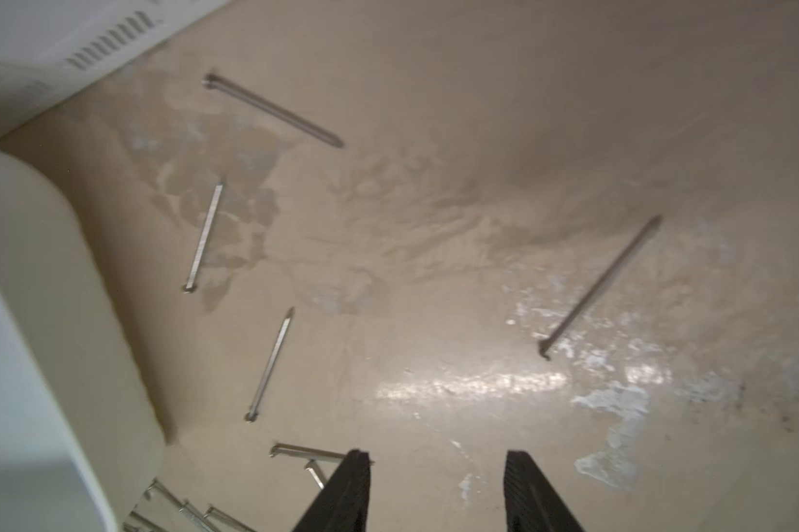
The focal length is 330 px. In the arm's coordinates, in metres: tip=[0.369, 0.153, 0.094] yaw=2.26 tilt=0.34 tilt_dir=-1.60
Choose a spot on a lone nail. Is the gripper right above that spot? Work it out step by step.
Lone nail: pixel (600, 285)
Going straight down, the gripper lands at: (478, 353)
Offset right in the image ≈ 0.054 m
Offset up in the image ≈ 0.039 m
Image right, in the arm's axes = (cos(yaw), sin(yaw)) = (cos(2.26), sin(2.26)) = (-0.636, 0.772)
Image up, in the arm's axes = (-sin(yaw), cos(yaw)) = (-0.772, -0.636)
Move = offset right * image right + offset up * image up = 0.054 * (-0.636, 0.772) + 0.039 * (-0.772, -0.636) = (-0.064, 0.017) m
New position = tip + move = (0.369, 0.153) + (-0.064, 0.017) = (0.305, 0.170) m
Length of the move = sqrt((-0.064)^2 + 0.017^2) = 0.066 m
Lined up (within 0.02 m)? 0.066 >= 0.02, so no
